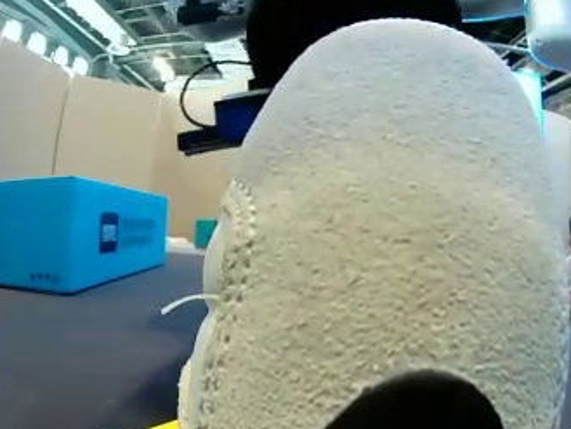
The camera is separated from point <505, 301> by 5.6 centimetres.
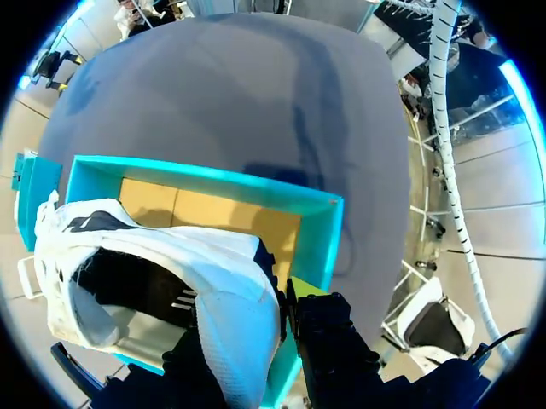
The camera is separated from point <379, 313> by 28.5 centimetres.
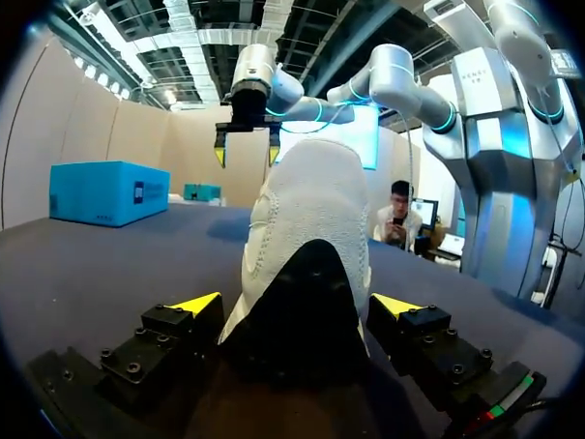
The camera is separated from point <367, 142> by 174.2 centimetres.
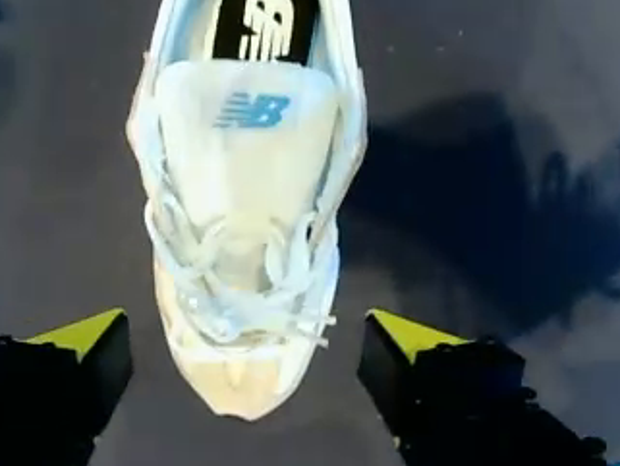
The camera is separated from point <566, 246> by 27.0 centimetres.
